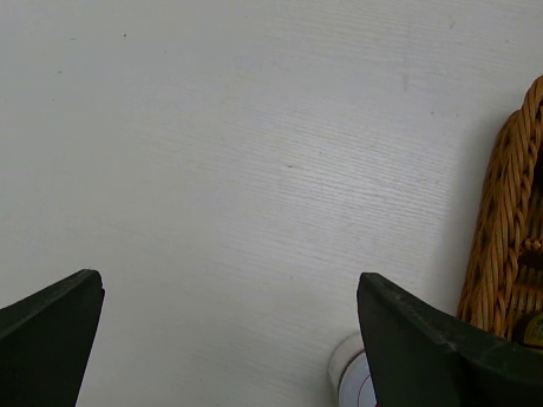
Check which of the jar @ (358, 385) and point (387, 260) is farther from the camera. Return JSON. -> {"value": "point (387, 260)"}
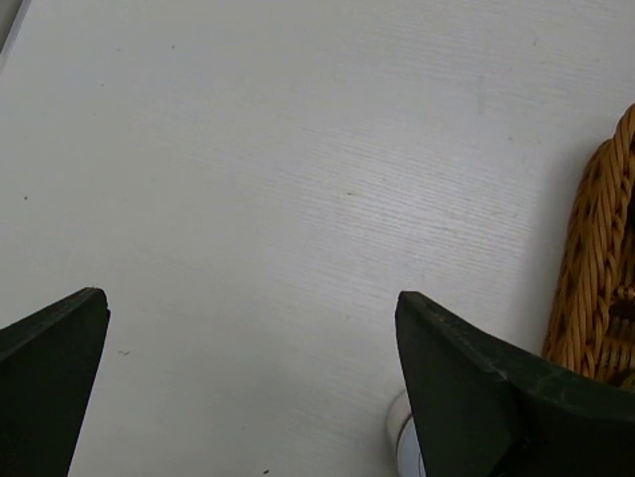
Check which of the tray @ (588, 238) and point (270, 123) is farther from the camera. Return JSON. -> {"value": "point (270, 123)"}
